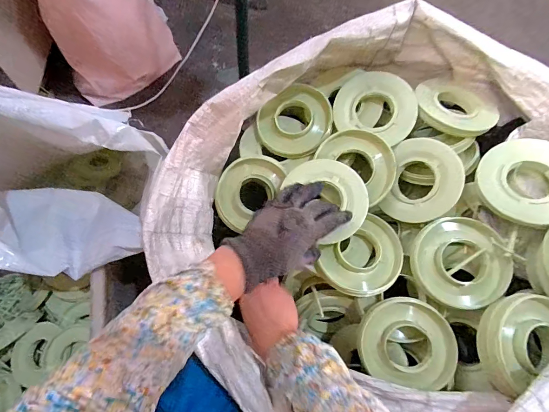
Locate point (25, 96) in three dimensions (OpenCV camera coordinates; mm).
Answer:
(-373, -163, 463)

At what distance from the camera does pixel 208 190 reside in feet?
1.844

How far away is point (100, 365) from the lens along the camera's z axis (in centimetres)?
26.7

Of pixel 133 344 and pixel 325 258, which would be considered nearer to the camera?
pixel 133 344

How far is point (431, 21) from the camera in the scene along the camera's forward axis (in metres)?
0.510

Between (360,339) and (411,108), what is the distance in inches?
14.74

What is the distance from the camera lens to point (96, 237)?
637 millimetres

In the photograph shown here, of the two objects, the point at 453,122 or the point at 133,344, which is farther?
the point at 453,122

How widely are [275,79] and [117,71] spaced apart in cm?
84.0

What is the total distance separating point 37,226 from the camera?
632mm

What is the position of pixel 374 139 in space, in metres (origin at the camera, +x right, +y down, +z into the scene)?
(0.161, -0.107, 0.538)

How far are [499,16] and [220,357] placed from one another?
179.5 cm

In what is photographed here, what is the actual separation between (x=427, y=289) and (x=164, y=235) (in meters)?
0.405

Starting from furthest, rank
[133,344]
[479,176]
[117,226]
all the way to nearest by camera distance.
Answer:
[117,226], [479,176], [133,344]

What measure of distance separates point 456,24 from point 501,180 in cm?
24.1

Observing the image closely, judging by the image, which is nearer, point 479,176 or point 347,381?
point 347,381

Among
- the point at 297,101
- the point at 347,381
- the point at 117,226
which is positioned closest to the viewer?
the point at 347,381

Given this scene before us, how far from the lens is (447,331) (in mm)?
469

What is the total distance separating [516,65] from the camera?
19.69 inches

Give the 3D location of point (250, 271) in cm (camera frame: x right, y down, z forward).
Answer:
(-2.7, 7.0, 34.8)

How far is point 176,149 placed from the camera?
48.1cm

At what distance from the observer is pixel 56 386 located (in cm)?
25.4

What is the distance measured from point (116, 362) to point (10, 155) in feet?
2.813
